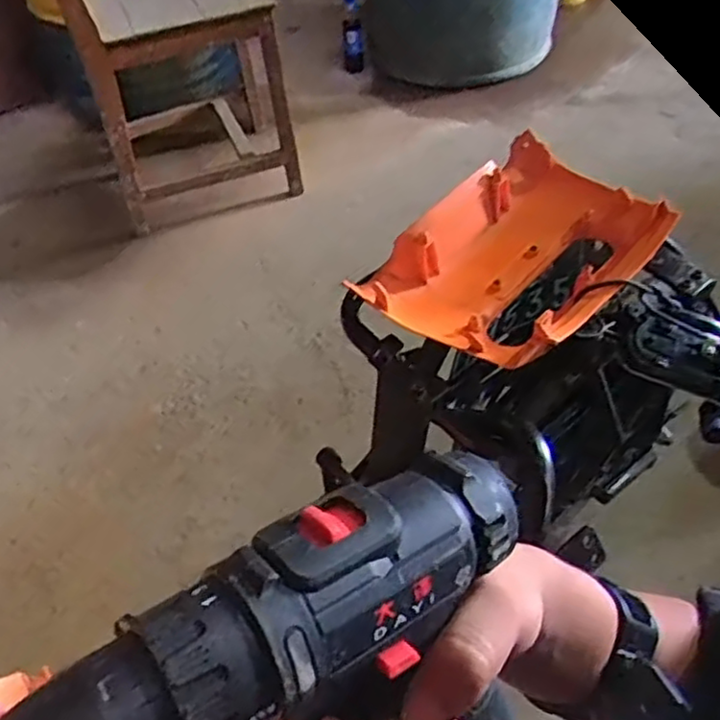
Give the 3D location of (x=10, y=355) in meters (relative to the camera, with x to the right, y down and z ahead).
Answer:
(-0.775, -0.010, 1.547)

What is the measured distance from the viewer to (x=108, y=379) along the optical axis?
4.710 feet

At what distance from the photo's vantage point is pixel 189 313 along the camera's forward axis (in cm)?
156.0

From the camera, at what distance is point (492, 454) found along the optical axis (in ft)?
1.768

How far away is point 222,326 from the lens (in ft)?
4.986

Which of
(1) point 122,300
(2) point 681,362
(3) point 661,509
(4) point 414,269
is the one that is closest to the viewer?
(2) point 681,362

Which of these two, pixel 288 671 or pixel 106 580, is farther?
pixel 106 580

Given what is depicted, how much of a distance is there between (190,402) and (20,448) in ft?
1.042

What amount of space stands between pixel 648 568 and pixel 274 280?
95.1 centimetres

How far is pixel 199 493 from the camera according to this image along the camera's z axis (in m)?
1.208

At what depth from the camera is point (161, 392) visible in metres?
1.425

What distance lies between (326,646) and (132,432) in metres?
1.173

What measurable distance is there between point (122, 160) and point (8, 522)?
33.21 inches

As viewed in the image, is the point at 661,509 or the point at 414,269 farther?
the point at 661,509

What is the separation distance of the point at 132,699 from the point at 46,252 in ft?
5.799

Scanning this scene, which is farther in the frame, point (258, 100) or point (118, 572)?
point (258, 100)

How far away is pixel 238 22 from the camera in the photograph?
61.24 inches

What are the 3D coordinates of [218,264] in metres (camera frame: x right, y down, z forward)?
(-0.330, -0.222, 1.626)

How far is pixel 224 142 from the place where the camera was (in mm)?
2135

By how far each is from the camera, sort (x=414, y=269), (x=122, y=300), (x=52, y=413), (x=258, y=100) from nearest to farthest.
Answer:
(x=414, y=269), (x=52, y=413), (x=122, y=300), (x=258, y=100)

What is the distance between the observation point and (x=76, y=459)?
1.279 meters

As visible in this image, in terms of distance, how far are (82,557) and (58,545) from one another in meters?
0.052

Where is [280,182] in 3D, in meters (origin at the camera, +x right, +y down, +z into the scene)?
(-0.212, -0.473, 1.866)
